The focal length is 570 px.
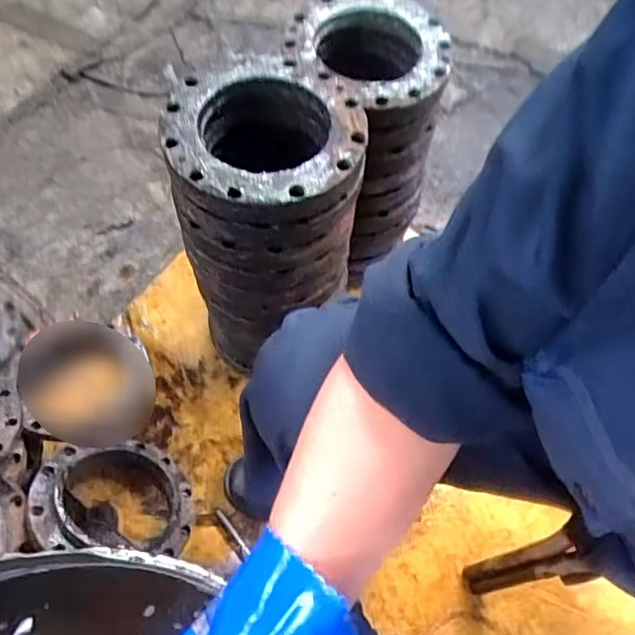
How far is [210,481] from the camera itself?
0.798m

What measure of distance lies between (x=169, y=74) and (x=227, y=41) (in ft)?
0.879

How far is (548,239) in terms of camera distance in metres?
0.219

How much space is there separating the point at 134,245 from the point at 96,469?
398mm

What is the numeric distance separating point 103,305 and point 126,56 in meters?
0.687

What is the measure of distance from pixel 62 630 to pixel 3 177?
0.973m

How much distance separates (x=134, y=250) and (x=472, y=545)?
28.29 inches

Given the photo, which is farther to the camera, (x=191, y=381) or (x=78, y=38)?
(x=78, y=38)

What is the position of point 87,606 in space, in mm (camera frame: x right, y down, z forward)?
(-171, 215, 425)

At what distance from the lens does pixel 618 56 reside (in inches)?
7.48

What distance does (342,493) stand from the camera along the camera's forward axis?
0.932 ft

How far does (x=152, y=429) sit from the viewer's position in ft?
2.687

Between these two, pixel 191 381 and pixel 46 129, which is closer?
pixel 191 381

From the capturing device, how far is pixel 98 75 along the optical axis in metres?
1.292

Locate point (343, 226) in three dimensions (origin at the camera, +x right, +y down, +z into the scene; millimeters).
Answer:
(28, -98, 616)

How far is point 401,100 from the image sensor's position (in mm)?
648

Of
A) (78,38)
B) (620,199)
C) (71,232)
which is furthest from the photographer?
(78,38)

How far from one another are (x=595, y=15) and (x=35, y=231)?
133.7 cm

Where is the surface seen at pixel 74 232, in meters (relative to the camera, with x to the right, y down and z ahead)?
(-0.438, -0.153, 1.032)

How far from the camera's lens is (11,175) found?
1.124m

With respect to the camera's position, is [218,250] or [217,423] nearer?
[218,250]

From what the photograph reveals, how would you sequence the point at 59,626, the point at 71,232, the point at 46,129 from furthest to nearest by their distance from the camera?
the point at 46,129, the point at 71,232, the point at 59,626

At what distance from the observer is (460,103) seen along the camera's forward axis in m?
1.135
